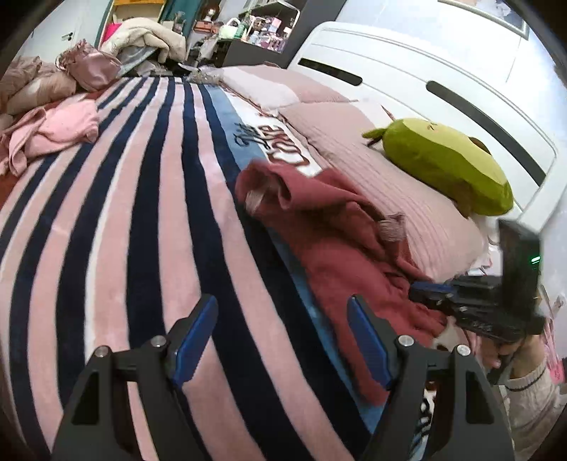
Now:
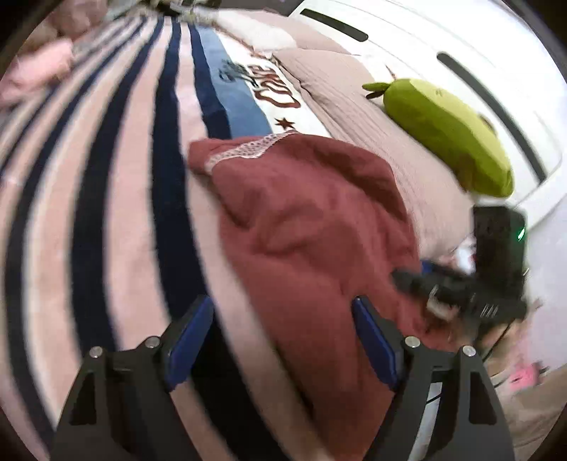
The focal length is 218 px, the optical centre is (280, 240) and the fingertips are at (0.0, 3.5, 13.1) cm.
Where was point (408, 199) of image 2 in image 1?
[411, 235]
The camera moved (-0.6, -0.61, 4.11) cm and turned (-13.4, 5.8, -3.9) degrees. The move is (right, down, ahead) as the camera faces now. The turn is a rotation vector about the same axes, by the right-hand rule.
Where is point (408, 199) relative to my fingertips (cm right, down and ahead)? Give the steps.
Same point in image 1: (411, 235)
Lens distortion: noticeable, but triangulation still works here
Without the rotation = (411, 235) rotated by (13.4, -5.8, 3.9) degrees = (387, 193)
Disparity in x = 387 − 408 = -21 px
Pixels from centre = 387 − 280 = 107 px
Depth = (focal length × move right − pixels from centre × move ahead) / disparity = (218 × (-0.6) − 107 × 4.11) / (-21) = (-130.8 − 439.77) / (-21) = -570.57 / (-21) = 27.2 cm
Right of the camera ≈ 18.5 cm
Down from the camera ≈ -5.9 cm
Offset = (right, down, depth) − fingertips = (18.5, -5.9, 27.2) − (0.0, 3.5, 13.1) = (18.5, -9.4, 14.1) cm
Would the fingertips close on that exact spot? no
